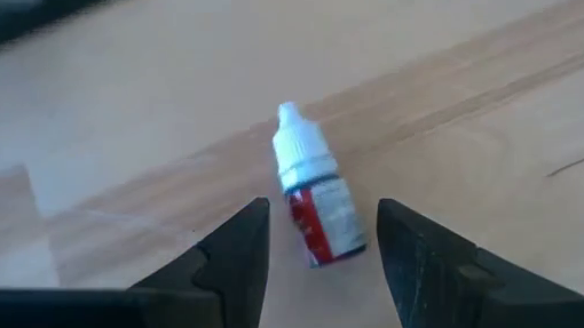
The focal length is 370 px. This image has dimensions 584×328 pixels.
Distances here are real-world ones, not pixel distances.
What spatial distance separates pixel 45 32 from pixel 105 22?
2.4 centimetres

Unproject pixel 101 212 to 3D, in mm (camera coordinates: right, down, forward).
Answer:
(-64, 16, 125)

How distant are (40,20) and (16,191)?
6.3 centimetres

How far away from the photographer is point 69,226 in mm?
125

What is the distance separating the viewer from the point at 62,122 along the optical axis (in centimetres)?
13.1

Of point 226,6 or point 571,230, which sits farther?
point 226,6

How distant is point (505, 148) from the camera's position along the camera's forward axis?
120mm

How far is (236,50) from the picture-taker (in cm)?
13.2

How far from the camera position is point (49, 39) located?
0.14m

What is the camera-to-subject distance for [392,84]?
127 millimetres

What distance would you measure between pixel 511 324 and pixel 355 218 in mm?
55

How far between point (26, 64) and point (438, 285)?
0.15 metres

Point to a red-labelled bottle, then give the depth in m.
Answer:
[313,191], 0.102 m

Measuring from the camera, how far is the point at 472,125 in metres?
0.12

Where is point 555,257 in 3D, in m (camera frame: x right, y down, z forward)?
(0.079, 0.028, 0.113)

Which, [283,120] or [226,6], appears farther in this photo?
[226,6]

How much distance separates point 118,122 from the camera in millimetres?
130
